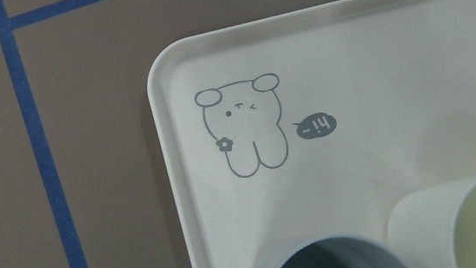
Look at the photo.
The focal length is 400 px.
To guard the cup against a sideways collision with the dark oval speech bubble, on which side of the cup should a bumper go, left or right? left
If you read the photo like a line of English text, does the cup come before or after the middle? after
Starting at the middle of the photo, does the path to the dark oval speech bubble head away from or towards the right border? towards
